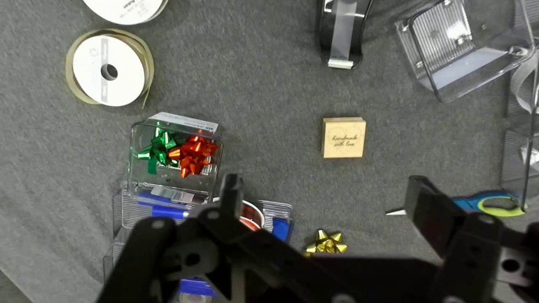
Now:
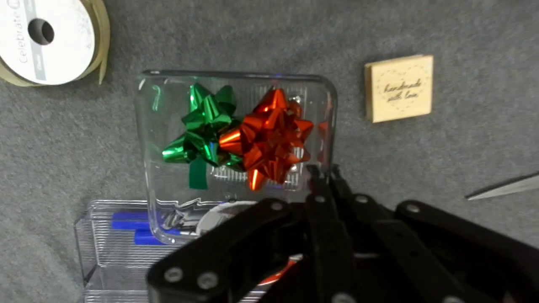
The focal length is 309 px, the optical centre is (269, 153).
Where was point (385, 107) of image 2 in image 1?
[332, 149]
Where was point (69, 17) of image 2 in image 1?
[129, 65]
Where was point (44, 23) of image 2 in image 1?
[111, 67]
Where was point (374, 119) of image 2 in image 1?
[324, 155]
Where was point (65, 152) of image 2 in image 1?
[110, 147]
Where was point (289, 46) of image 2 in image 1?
[274, 99]
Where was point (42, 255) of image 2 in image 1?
[82, 214]
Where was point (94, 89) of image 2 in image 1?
[136, 109]
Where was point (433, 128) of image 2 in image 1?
[367, 164]
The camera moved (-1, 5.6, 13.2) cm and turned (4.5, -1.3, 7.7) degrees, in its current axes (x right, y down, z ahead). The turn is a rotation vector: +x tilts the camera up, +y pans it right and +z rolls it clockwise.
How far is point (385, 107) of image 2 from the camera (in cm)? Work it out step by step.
Match in image 1: (332, 149)
Lens distortion: small
Without the rotation = (332, 149) rotated by (-4.5, 1.3, -7.7) degrees = (340, 164)
Shift in y = 164 − 107 = 57 px
Pixels from centre = 164 − 153 = 11 px
Depth = (focal length × move down − pixels from centre × move ahead) / shift = (309 × 5.6 − 11 × 13.2) / 57 = (1730.4 − 145.2) / 57 = 1585.2 / 57 = 27.8 cm
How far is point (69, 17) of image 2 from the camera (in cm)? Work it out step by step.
Match in image 1: (129, 65)
Lens distortion: small
Without the rotation = (129, 65) rotated by (-4.5, 1.3, -7.7) degrees = (131, 110)
Shift in y = 110 − 17 = 93 px
Pixels from centre = 110 − 153 = -43 px
Depth = (focal length × move down − pixels from centre × move ahead) / shift = (309 × 5.6 − (-43) × 13.2) / 93 = (1730.4 − (-567.6)) / 93 = 2298 / 93 = 24.7 cm
